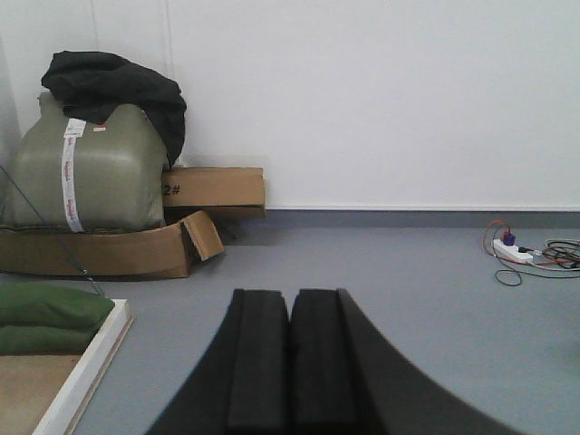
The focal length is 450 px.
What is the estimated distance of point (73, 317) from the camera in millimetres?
1404

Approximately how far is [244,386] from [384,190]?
2333 millimetres

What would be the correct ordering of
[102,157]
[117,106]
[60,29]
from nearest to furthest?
[102,157]
[117,106]
[60,29]

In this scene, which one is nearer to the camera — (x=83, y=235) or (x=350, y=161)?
(x=83, y=235)

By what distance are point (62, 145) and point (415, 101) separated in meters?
1.59

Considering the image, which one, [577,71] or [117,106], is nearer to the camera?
[117,106]

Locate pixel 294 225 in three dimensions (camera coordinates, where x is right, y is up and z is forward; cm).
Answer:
(2.6, -11.7, 242.4)

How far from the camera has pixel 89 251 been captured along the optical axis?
1.83 metres

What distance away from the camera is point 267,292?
0.12 m

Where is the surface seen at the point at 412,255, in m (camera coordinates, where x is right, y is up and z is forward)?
(0.580, -0.244, 2.125)

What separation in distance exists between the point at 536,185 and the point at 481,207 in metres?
0.30

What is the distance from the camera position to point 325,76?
216.4 centimetres

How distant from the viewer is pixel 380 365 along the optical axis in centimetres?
9.1

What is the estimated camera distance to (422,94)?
2.19m

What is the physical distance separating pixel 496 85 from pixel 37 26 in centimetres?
217.9

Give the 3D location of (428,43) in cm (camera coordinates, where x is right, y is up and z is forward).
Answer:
(64.5, 74.7, 210.8)

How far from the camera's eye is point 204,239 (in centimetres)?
194.8

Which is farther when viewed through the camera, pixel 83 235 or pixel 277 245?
pixel 277 245

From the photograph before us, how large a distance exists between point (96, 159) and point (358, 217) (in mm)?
1316

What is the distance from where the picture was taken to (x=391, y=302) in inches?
69.20

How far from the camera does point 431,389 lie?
0.08m

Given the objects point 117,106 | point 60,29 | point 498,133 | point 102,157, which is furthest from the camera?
point 498,133

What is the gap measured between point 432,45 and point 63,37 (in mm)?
1726
